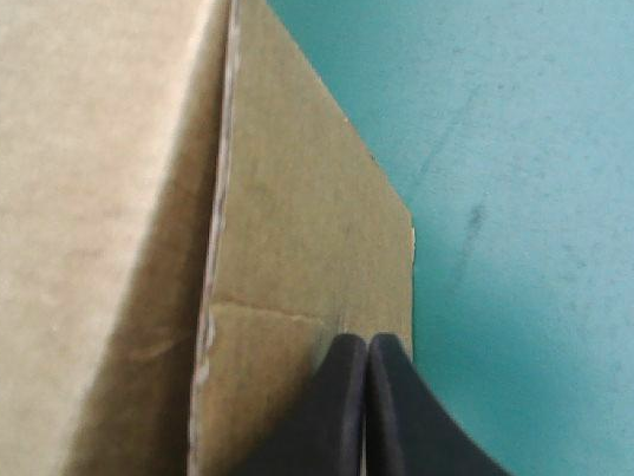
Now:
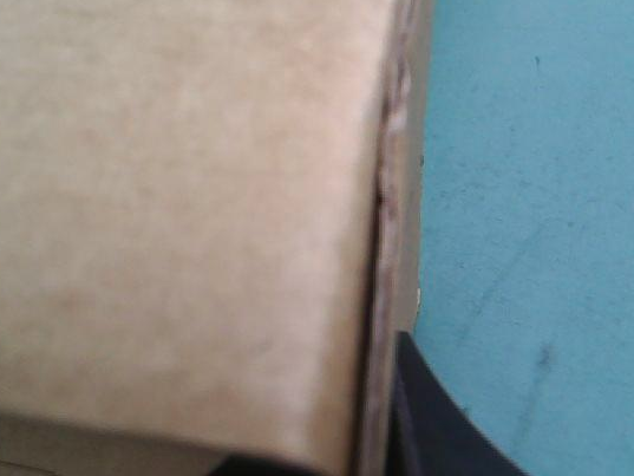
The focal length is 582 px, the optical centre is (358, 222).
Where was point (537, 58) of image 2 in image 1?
out of view
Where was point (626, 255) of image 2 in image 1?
[552, 110]
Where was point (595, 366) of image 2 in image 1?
[520, 219]
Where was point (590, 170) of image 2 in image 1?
[521, 26]
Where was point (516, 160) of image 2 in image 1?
[449, 26]
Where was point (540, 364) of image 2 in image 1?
[471, 222]
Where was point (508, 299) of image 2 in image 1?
[443, 168]
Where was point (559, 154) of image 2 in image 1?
[490, 13]
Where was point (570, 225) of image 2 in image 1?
[501, 87]
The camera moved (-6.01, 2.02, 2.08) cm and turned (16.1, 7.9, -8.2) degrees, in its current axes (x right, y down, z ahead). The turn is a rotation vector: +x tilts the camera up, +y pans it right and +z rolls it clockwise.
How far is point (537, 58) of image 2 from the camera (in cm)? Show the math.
In image 1: out of view, so can't triangulate
Depth ≈ 27.8 cm
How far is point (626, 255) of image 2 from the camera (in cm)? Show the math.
In image 1: (552, 110)
Lens distortion: small
Corrected for the turn = (552, 110) rotated by (-16.1, -7.9, 8.2) degrees = (467, 298)
Parallax in x = 467 − 626 = -159 px
Pixels from centre = 467 − 358 = 109 px
Depth = (focal length × move right − pixels from centre × move ahead) ÷ parallax = (582 × (-6.01) − 109 × 2.08) ÷ (-159) = (-3497.82 − 226.72) ÷ (-159) = -3724.54 ÷ (-159) = 23.4 cm
